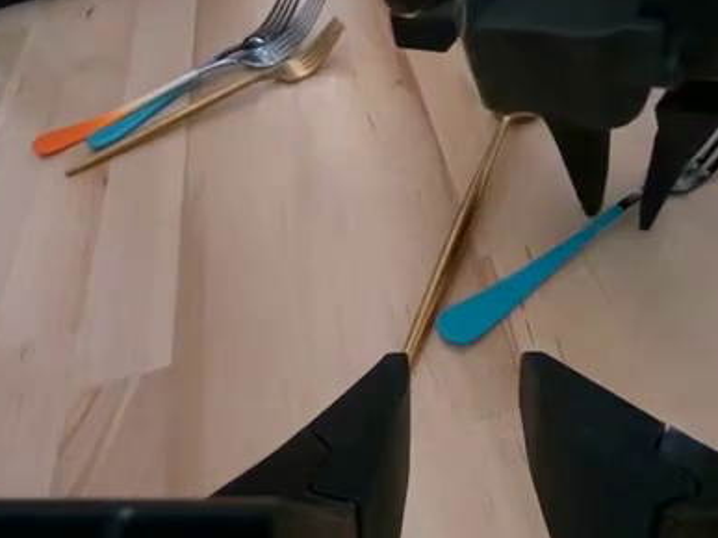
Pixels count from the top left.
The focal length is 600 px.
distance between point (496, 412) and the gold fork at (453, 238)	8.3 centimeters.
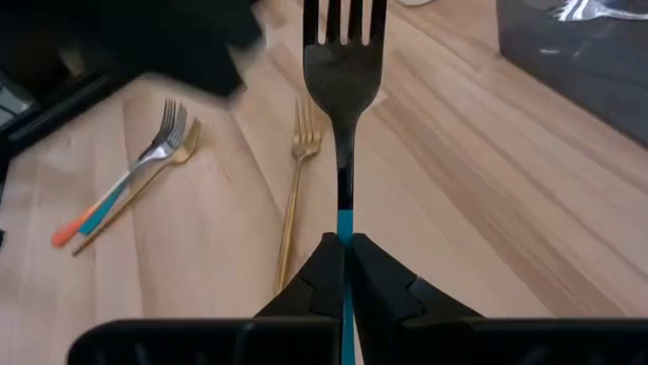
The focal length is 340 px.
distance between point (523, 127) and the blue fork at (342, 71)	20.0 centimeters.
